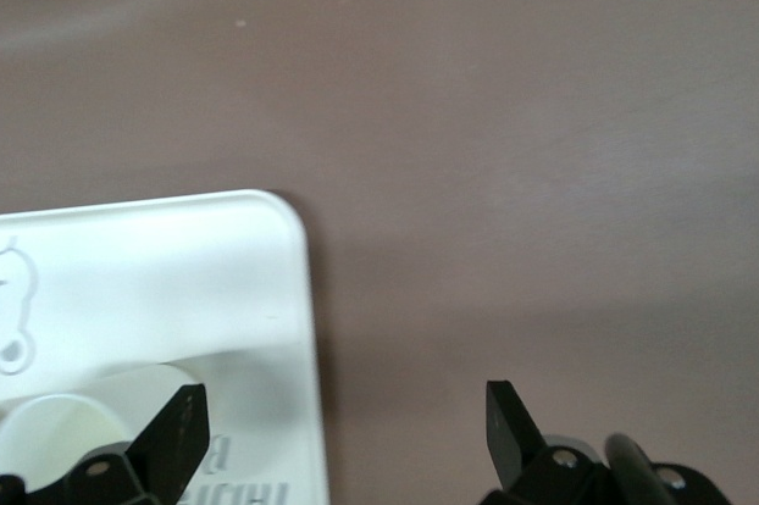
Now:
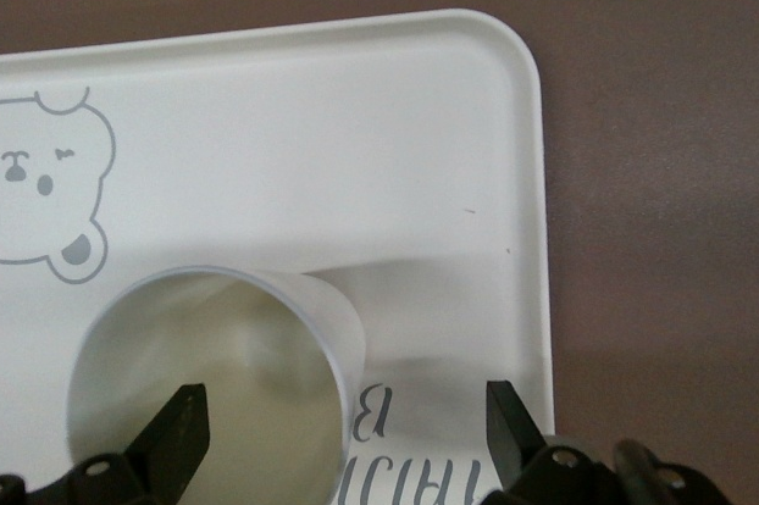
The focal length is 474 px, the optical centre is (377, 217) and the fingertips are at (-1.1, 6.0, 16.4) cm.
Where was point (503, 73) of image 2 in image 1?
[284, 227]
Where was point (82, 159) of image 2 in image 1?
[11, 286]
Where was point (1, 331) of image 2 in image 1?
out of view
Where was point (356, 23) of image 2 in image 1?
[187, 198]
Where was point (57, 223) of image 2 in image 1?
out of view
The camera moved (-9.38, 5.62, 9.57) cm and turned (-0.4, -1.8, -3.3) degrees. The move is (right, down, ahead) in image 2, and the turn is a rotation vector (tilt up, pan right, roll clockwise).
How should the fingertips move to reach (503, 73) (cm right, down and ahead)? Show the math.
Match in image 1: (284, 227)
Lens distortion: small
With the camera's turn undone = (284, 227) rotated by (0.4, 1.8, 3.3) degrees = (299, 219)
Shift in x = 299 − 503 = -204 px
Pixels from centre = 299 − 377 = -78 px
Depth = (focal length × move right − pixels from centre × move ahead) / shift = (474 × (-9.38) − (-78) × 9.57) / (-204) = (-4446.12 − (-746.46)) / (-204) = -3699.66 / (-204) = 18.1 cm
Right of the camera = (x − centre x) × depth / focal length = (503 − 377) × 18.1 / 474 = 4.8 cm
Down from the camera = (y − centre y) × depth / focal length = (73 − 217) × 18.1 / 474 = -5.5 cm
Offset = (right, down, depth) − fingertips = (4.8, -5.5, 18.1) − (-1.1, 6.0, 16.4) = (5.9, -11.5, 1.7) cm
Is that point where the fingertips would close? no
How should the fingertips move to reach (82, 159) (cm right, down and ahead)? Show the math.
Match in image 1: (11, 286)
Lens distortion: small
With the camera's turn undone = (11, 286) rotated by (0.4, 1.8, 3.3) degrees = (31, 261)
Shift in y = 261 − 159 = 102 px
Pixels from centre = 261 − 217 = 44 px
Depth = (focal length × move down − pixels from centre × move ahead) / shift = (474 × 5.62 − 44 × 9.57) / 102 = (2663.88 − 421.08) / 102 = 2242.8 / 102 = 22.0 cm
Right of the camera ≈ -13.9 cm
Down from the camera ≈ -2.8 cm
Offset = (right, down, depth) − fingertips = (-13.9, -2.8, 22.0) − (-1.1, 6.0, 16.4) = (-12.8, -8.8, 5.6) cm
Is that point where the fingertips would close? no
